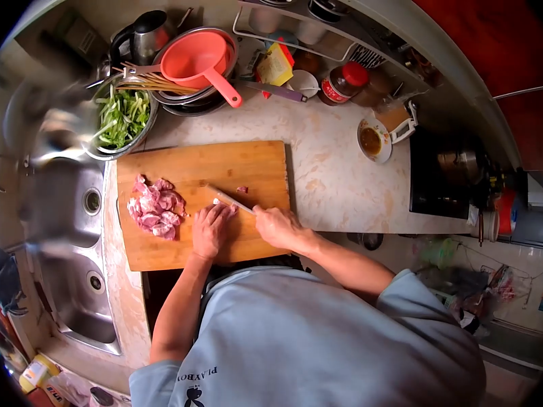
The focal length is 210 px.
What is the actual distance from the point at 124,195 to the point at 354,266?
22.18 inches

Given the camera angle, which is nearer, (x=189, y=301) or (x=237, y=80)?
(x=189, y=301)

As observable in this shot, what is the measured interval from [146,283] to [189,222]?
303mm

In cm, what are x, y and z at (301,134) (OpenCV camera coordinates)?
(8.9, -20.5, 59.5)

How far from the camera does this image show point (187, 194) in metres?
0.483

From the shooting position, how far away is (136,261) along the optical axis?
0.467m

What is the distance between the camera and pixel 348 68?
0.444 metres

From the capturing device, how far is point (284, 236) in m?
0.403

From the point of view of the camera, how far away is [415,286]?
256 mm

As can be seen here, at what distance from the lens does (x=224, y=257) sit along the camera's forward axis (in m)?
0.503

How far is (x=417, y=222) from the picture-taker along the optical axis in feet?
2.175

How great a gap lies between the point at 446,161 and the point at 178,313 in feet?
2.849

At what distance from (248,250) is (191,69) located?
50.2 centimetres

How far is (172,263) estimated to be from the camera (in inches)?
18.71

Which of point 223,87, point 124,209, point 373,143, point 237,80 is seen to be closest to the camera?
point 223,87

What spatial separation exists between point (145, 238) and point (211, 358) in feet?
1.219

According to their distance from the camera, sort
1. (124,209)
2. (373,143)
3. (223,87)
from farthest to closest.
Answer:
(373,143) > (124,209) > (223,87)

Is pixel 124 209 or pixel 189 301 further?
pixel 124 209

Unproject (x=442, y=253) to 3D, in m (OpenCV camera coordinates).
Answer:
(1.121, 0.332, 1.001)

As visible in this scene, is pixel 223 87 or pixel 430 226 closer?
pixel 223 87

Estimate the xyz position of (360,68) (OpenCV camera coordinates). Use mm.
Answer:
(237, -366, 440)

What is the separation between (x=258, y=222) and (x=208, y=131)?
0.914 ft

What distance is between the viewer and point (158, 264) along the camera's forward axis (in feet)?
1.563
